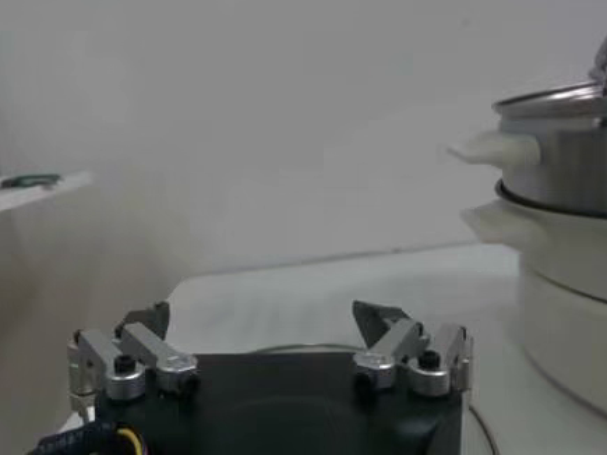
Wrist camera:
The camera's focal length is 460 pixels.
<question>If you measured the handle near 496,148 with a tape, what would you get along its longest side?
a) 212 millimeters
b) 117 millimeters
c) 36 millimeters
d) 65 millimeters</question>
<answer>d</answer>
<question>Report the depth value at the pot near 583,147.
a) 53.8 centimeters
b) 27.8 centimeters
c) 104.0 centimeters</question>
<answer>b</answer>
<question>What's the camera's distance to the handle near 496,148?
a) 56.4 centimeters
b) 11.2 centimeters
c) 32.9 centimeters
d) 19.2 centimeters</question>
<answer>c</answer>
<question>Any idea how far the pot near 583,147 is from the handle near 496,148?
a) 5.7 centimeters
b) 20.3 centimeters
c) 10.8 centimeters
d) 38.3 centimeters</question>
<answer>a</answer>
